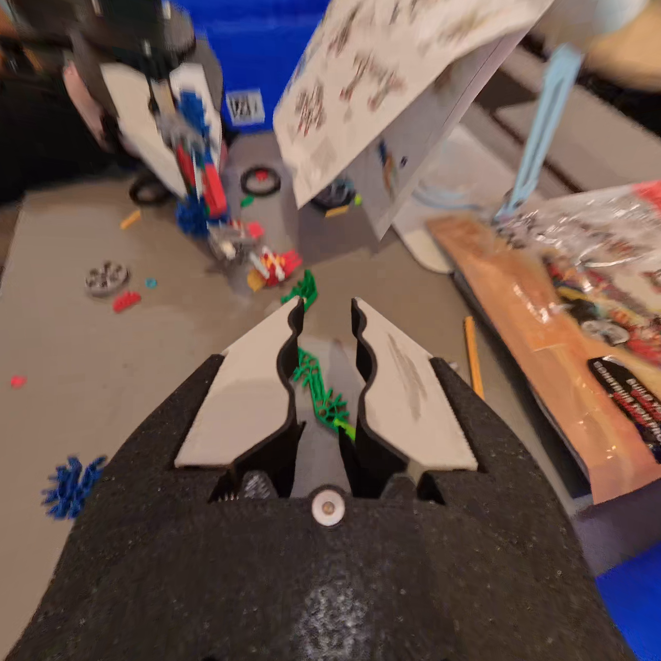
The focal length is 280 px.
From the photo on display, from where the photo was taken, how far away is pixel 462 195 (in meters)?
0.300

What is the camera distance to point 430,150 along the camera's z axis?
0.183 metres

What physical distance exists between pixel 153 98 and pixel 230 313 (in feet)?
0.532

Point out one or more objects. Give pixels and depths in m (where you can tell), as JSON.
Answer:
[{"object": "green connector chain", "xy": [318, 389]}, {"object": "parts bag", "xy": [572, 286], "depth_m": 0.244}, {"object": "grey table", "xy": [107, 357], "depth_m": 0.220}]

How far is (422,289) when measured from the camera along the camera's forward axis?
0.829 feet

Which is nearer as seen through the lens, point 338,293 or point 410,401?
point 410,401

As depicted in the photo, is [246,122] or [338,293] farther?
[246,122]

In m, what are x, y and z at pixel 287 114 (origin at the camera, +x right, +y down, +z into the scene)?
(-0.033, -0.167, 0.215)

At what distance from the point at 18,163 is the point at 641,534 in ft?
2.005

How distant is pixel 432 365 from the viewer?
0.301 ft

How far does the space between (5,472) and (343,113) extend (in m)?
0.318

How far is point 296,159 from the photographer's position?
19.6 cm

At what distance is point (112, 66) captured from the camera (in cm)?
19.3

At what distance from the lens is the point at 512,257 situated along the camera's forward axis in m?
0.252

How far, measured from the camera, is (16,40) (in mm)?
369

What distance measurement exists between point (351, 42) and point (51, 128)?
1.047ft

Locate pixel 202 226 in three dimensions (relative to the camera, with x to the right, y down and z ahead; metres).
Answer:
(-0.098, -0.079, 0.212)

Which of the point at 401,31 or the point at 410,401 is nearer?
the point at 410,401
